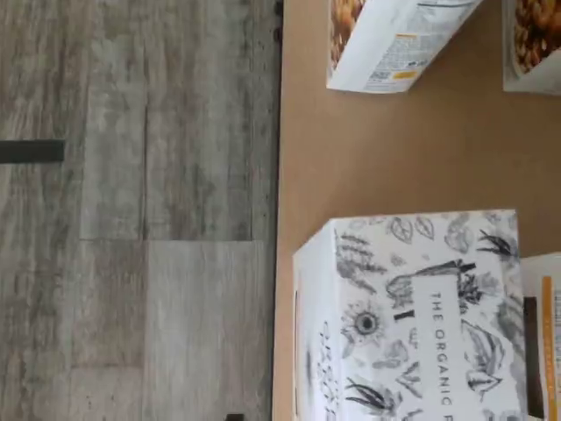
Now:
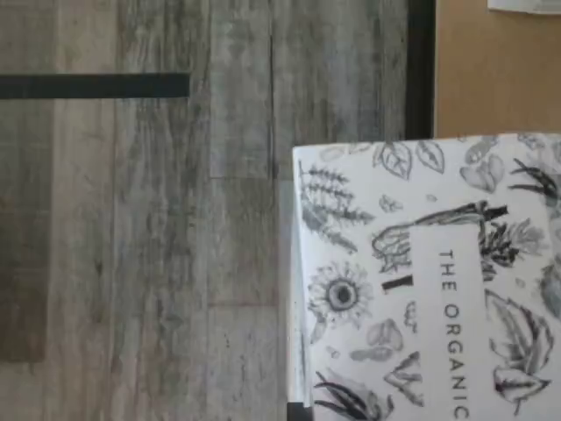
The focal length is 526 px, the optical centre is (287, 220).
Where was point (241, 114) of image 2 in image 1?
[114, 178]
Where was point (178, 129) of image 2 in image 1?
[51, 192]
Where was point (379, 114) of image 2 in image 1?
[248, 179]
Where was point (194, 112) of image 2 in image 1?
[67, 176]
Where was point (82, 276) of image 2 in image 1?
out of view
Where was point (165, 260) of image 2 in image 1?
[30, 321]
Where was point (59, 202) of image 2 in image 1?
out of view
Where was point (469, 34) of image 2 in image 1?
[308, 108]
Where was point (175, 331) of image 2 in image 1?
[37, 394]
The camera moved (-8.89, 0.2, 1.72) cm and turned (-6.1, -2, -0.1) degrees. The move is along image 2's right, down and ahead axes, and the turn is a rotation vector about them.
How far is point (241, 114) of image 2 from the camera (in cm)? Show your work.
Match in image 1: (114, 178)
Lens distortion: small
With the camera's turn undone = (114, 178) rotated by (6.1, 2, 0.1) degrees = (132, 121)
Shift in x = 132 - 241 = -109 px
Pixels from centre = 132 - 287 = -155 px
Depth = (focal length × move right - pixels from centre × move ahead) / shift = (526 × (-8.89) - (-155) × 1.72) / (-109) = (-4676.14 - (-266.6)) / (-109) = -4409.54 / (-109) = 40.5 cm
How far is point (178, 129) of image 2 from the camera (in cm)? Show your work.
Match in image 1: (51, 192)
Lens distortion: small
With the camera's turn undone = (51, 192) rotated by (6.1, 2, 0.1) degrees = (70, 136)
Shift in x = 70 - 178 = -108 px
Pixels from centre = 70 - 287 = -217 px
Depth = (focal length × move right - pixels from centre × move ahead) / shift = (526 × (-8.89) - (-217) × 1.72) / (-108) = (-4676.14 - (-373.24)) / (-108) = -4302.9 / (-108) = 39.8 cm
